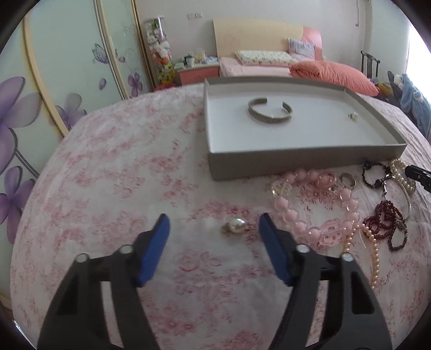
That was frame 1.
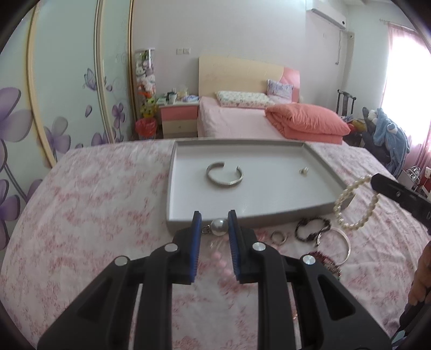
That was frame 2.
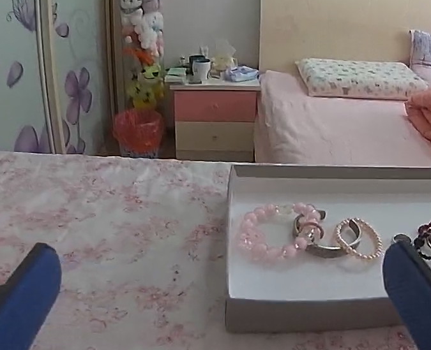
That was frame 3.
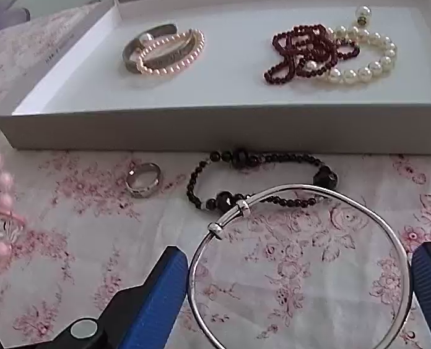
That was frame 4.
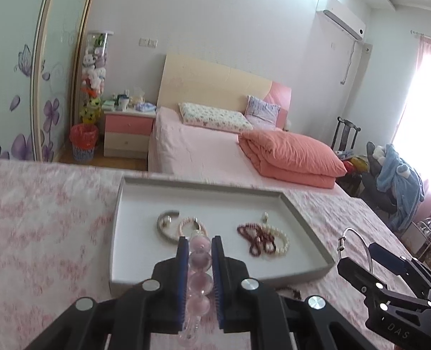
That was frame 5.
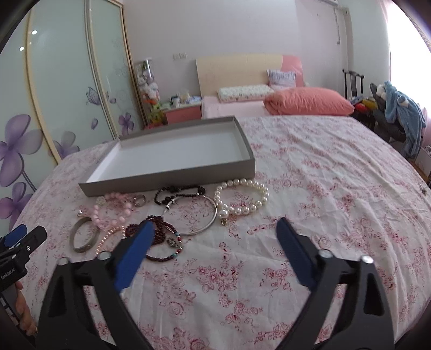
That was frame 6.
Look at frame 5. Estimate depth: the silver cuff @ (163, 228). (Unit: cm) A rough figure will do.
30 cm
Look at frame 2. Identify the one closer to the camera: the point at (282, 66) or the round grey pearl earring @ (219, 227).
the round grey pearl earring @ (219, 227)
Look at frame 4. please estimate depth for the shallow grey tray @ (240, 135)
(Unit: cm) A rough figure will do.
19 cm
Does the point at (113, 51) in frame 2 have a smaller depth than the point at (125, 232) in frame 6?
no
